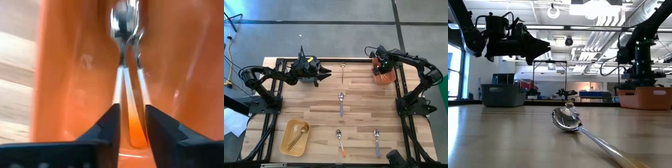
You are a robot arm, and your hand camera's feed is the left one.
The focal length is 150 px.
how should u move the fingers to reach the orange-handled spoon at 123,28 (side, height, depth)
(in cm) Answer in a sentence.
Getting the fingertips onto the orange-handled spoon at 123,28 requires moving 0.9 cm left, 5.5 cm up and 3.0 cm forward.
